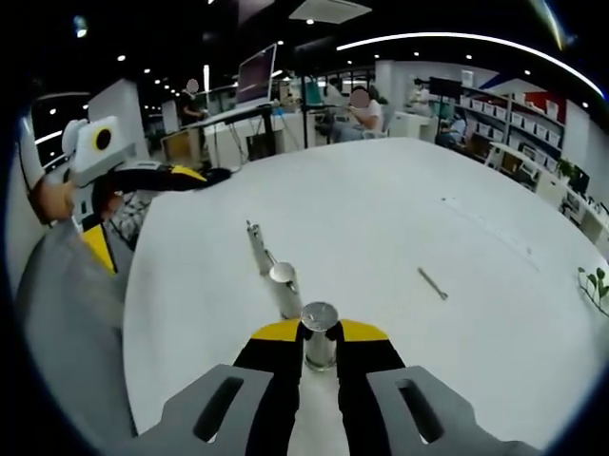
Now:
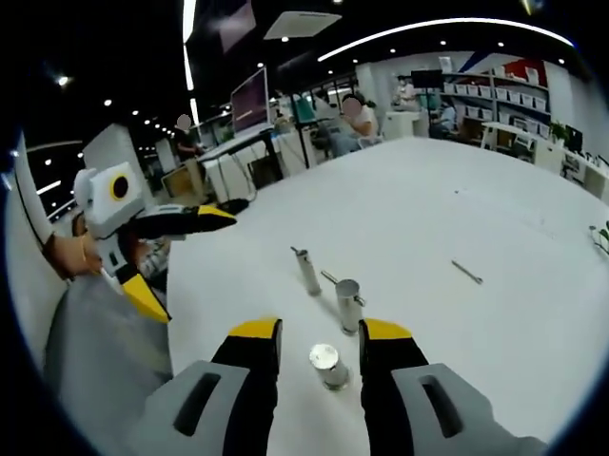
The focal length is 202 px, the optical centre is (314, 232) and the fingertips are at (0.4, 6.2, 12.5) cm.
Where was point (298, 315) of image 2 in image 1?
[245, 293]
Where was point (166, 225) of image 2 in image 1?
[141, 180]
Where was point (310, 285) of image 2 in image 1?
[260, 264]
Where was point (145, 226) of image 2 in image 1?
[121, 179]
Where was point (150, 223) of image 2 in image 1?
[127, 177]
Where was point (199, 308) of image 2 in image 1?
[159, 268]
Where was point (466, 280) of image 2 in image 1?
[431, 292]
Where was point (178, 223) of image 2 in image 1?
[152, 180]
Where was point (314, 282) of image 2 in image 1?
[264, 262]
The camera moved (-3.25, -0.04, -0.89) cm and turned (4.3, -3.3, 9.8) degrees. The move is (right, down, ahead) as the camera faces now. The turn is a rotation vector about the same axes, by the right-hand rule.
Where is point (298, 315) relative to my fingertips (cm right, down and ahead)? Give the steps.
In image 1: (245, 293)
Lens distortion: too large to triangulate
Depth: about 21.3 cm
Right of the camera: about -1.8 cm
Down from the camera: about 9.4 cm
Offset = (right, down, depth) - fingertips = (-1.8, 9.4, 21.3) - (0.4, 6.2, 12.5) = (-2.2, 3.2, 8.8) cm
If I closed now, would that point be between the fingertips? no
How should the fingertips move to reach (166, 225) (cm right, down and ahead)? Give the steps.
In image 1: (141, 180)
Lens distortion: too large to triangulate
Depth: about 19.2 cm
Right of the camera: about -17.5 cm
Down from the camera: about -0.8 cm
Offset = (right, down, depth) - fingertips = (-17.5, -0.8, 19.2) - (0.4, 6.2, 12.5) = (-17.9, -7.0, 6.7) cm
If I closed now, would that point be between the fingertips? no
